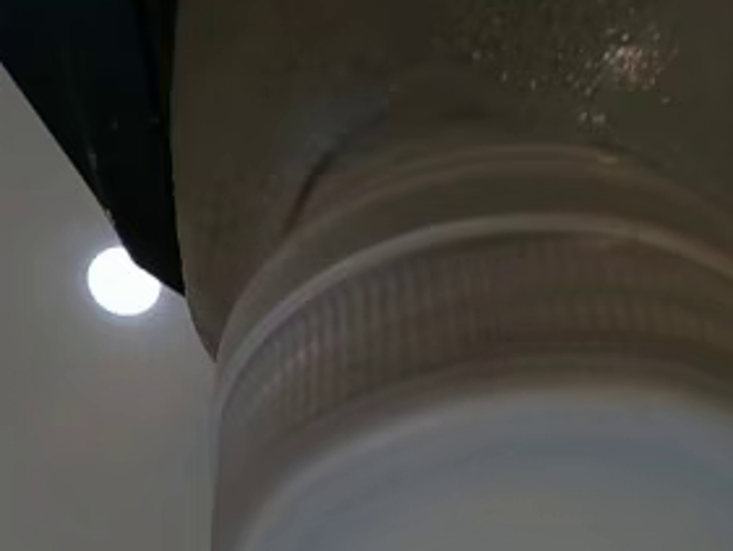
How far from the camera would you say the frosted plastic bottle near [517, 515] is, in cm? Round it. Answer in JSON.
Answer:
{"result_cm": 6}
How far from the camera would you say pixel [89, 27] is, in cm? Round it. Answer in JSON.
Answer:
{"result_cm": 7}
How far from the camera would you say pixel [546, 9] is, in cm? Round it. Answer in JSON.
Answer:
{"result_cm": 7}
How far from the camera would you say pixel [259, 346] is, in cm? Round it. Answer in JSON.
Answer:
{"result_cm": 6}
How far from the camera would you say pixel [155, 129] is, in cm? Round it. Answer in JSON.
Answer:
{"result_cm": 7}
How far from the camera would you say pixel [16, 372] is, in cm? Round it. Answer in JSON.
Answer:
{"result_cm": 82}
